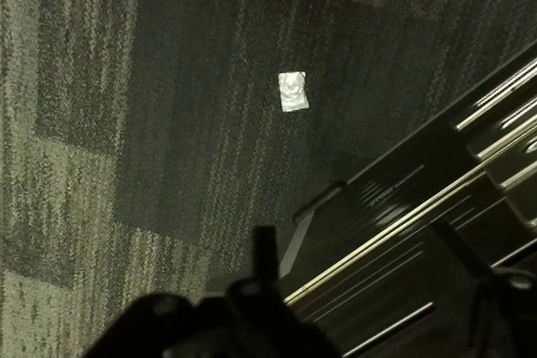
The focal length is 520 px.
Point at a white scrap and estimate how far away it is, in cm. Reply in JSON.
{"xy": [293, 91], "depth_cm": 89.8}
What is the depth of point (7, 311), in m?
1.199
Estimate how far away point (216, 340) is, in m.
0.115
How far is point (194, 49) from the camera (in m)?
0.911
